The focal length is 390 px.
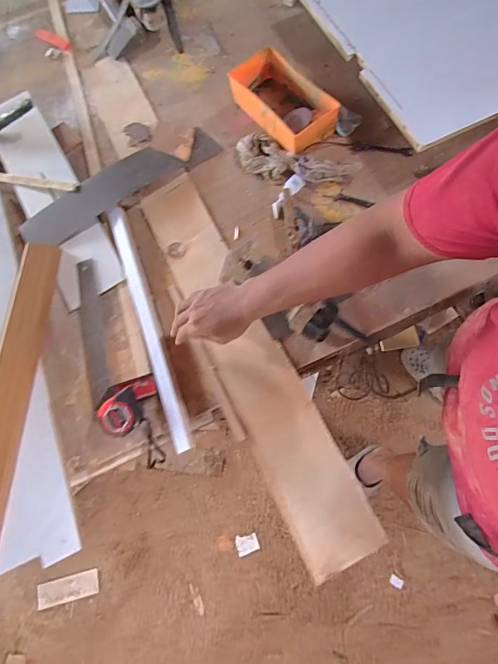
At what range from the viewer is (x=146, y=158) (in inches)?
31.94

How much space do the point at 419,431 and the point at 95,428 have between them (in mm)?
1089

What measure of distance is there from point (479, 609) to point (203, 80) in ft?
5.425

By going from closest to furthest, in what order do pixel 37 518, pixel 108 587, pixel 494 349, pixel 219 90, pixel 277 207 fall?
pixel 494 349 → pixel 37 518 → pixel 277 207 → pixel 219 90 → pixel 108 587

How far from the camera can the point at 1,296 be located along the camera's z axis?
0.805 m

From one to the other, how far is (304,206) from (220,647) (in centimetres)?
131.4

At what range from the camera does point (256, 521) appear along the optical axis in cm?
141.2

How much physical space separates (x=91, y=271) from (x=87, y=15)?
2.650 ft

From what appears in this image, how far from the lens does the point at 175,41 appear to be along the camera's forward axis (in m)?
0.916

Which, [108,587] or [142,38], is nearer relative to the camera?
[142,38]

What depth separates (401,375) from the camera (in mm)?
1403

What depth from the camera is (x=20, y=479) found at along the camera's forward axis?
72.6 centimetres

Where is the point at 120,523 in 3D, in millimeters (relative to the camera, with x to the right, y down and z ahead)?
(-430, 612, 1456)

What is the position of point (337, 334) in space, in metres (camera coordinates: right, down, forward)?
(0.160, -0.006, 0.708)

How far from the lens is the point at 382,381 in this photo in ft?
4.623

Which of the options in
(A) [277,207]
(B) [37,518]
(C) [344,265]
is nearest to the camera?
(C) [344,265]

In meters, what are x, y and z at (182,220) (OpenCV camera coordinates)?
(-0.139, -0.242, 0.790)

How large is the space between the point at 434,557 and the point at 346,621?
323 millimetres

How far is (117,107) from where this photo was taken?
0.875 meters

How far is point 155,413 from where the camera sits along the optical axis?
0.726m

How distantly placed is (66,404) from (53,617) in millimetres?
1026

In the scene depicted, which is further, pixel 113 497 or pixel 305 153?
pixel 113 497
